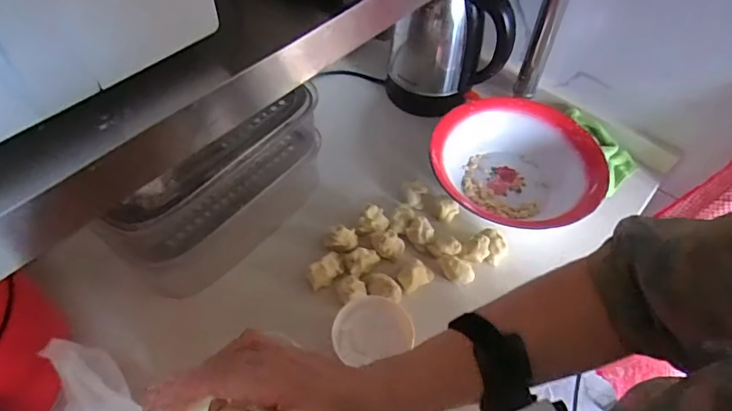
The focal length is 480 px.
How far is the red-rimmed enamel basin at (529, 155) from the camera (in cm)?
73.8
